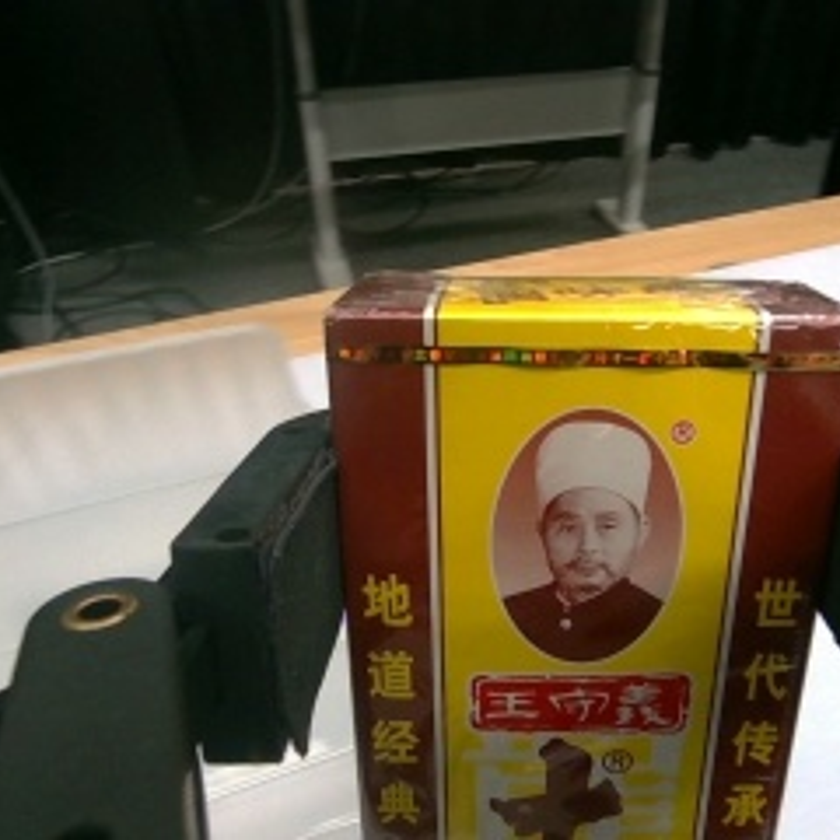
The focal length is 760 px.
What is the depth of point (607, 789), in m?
0.096
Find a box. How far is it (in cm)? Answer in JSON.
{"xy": [593, 425], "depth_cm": 8.1}
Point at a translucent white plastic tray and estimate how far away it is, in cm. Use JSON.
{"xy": [26, 477], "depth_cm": 26.7}
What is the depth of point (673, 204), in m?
2.001
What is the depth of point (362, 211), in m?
1.876
